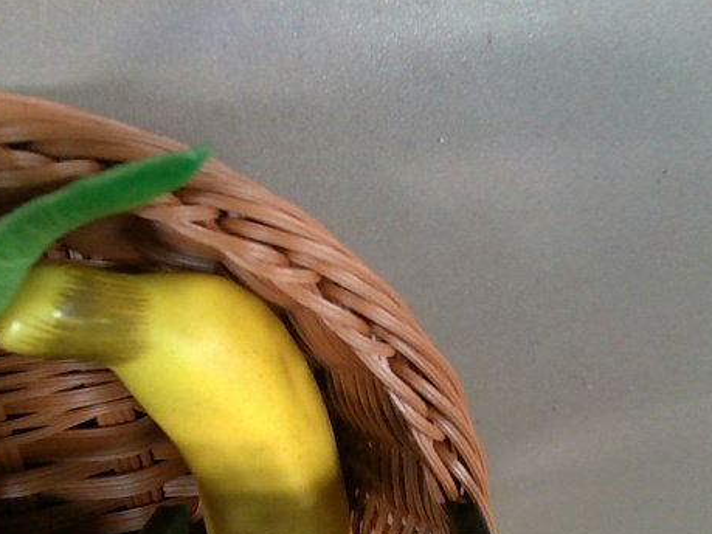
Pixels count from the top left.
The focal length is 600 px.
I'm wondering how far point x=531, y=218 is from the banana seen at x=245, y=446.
127 mm
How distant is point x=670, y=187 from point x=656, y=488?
136 mm
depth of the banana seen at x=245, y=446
134 mm
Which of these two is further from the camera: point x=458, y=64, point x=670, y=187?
Point x=670, y=187
